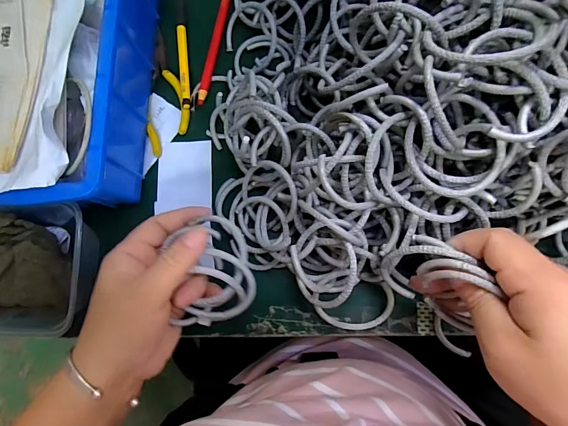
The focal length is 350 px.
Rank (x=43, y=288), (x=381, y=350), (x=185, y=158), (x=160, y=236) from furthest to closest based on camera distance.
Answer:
1. (x=381, y=350)
2. (x=185, y=158)
3. (x=43, y=288)
4. (x=160, y=236)

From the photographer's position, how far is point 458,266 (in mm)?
217

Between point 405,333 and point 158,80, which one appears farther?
point 158,80

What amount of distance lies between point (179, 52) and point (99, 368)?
28.9cm

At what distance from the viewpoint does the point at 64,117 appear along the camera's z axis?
0.810 ft

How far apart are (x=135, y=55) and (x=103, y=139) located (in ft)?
0.36

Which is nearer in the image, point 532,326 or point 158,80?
point 532,326

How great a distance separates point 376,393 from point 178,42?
14.27 inches

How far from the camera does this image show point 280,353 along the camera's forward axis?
378 mm

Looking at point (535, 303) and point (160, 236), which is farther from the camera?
point (160, 236)

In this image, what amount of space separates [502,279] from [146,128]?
0.31 m

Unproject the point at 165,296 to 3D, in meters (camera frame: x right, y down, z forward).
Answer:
(-0.074, 0.052, 0.208)

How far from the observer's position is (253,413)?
20.5 centimetres

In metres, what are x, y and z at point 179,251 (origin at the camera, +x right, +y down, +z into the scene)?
(-0.067, 0.025, 0.214)

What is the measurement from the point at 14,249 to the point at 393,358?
0.37 meters

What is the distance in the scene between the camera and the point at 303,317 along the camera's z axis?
0.997 feet

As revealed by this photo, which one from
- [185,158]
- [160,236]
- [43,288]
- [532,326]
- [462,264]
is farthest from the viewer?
[185,158]

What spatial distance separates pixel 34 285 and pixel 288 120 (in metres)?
0.25

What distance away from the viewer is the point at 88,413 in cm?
19.1

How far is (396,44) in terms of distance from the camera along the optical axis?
0.764 feet

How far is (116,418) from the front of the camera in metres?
0.21

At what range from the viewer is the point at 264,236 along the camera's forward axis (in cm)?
29.2

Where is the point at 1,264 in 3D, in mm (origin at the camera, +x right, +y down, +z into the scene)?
(-237, 43, 268)
